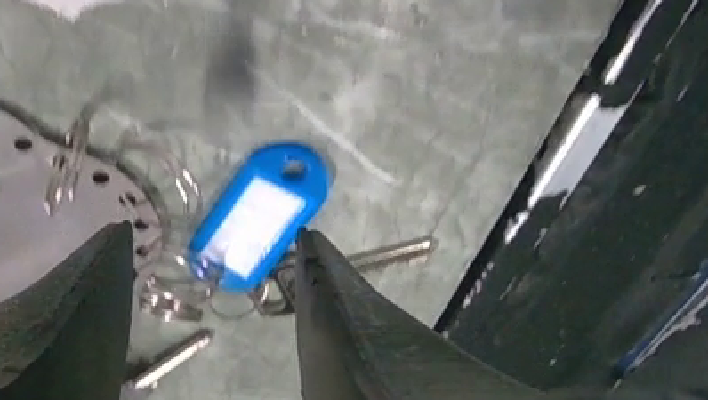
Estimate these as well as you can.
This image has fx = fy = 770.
[request] From the camera, how far is the spot at pixel (687, 264)? In cm, please. Answer in a sentence.
[reply] I'd estimate 22.6 cm.
[request] Depth reading at the blue plastic tag @ (258, 216)? In cm, please. Answer in a sentence.
[reply] I'd say 18.9 cm.
[request] Which one is more distant from the lens: the spot at pixel (662, 249) or the spot at pixel (173, 189)? Answer in a sentence.
[reply] My answer is the spot at pixel (662, 249).
[request] Distance from camera to the spot at pixel (265, 230) minus distance to the spot at pixel (16, 397): what is it? In cm, please. Answer in a sentence.
[reply] The spot at pixel (265, 230) is 12.0 cm farther back.
[request] Depth reading at the spot at pixel (98, 160)? In cm, please. Answer in a sentence.
[reply] That's 17.4 cm.
[request] Is it more than 35 cm from the camera to the spot at pixel (410, 143)? Reply YES or NO.
[reply] NO
